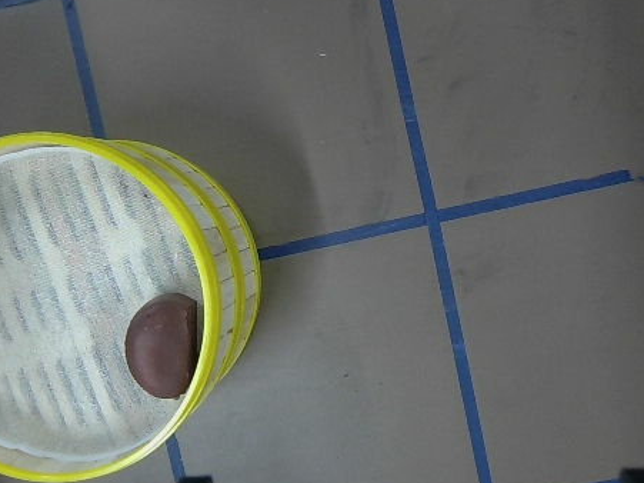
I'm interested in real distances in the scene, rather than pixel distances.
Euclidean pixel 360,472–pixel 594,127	323 millimetres.
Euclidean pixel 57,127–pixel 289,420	294 millimetres.
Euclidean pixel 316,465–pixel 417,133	274 millimetres.
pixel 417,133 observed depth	500 millimetres.
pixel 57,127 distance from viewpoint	533 millimetres.
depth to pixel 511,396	510 millimetres.
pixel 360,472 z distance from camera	530 millimetres.
